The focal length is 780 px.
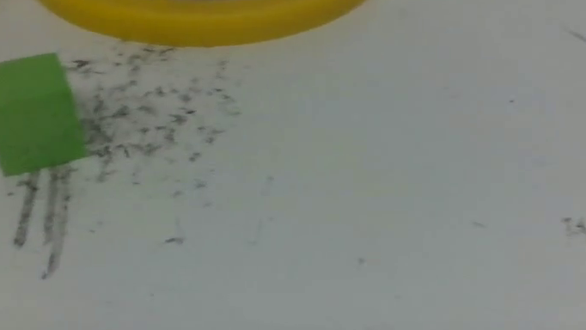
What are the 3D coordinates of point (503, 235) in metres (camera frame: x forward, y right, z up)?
(0.316, 0.087, -0.029)

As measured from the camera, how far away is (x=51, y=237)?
0.31 metres

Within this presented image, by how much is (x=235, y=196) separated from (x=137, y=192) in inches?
1.64

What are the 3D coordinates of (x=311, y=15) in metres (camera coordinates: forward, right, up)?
(0.442, 0.010, 0.083)

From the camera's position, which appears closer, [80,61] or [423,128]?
[423,128]

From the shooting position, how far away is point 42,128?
0.34m

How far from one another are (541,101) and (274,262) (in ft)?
0.57

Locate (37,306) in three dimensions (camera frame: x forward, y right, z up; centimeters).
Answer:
(28.4, -9.3, -5.2)

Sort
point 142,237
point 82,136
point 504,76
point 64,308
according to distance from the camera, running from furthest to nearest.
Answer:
point 504,76
point 82,136
point 142,237
point 64,308

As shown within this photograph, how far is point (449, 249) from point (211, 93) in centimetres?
15.1

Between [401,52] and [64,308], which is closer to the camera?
[64,308]

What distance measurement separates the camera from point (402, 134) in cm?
37.0

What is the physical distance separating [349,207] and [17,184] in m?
0.14

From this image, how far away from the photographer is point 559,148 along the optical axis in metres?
0.36

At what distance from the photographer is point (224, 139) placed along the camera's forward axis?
36.4 cm

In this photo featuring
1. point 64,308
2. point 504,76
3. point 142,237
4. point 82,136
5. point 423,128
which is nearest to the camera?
point 64,308

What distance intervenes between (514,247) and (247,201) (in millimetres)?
112

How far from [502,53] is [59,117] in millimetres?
236

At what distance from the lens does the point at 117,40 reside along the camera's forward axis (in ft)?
1.42

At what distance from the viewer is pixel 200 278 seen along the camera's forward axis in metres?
0.30

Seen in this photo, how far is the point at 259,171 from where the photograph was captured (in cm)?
34.7

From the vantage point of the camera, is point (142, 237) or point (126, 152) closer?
point (142, 237)

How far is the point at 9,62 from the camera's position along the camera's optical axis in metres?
0.34
